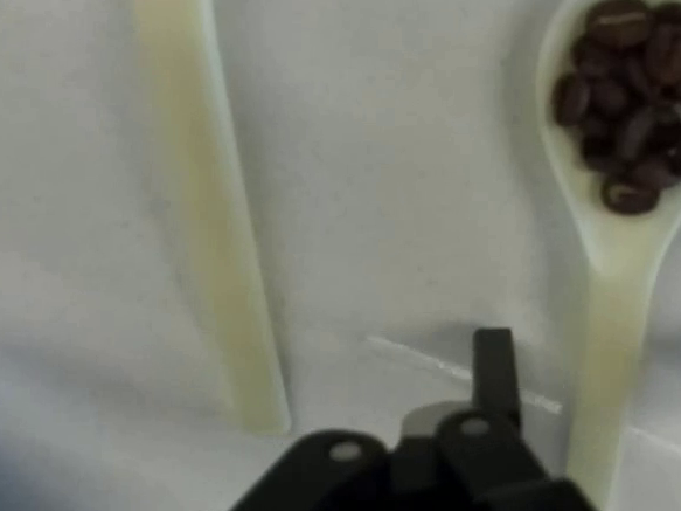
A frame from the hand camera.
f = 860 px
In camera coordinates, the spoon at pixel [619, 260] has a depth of 16.0 cm.
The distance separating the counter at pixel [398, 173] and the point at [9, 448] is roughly 10.5 cm.
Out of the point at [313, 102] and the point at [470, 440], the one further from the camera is the point at [313, 102].
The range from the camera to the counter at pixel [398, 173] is 16.2 cm.
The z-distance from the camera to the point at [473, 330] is 17.3 cm.
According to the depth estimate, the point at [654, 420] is 17.5 cm from the camera.
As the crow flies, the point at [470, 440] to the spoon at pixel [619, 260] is 6.0 cm.
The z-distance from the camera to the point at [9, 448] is 19.6 cm.
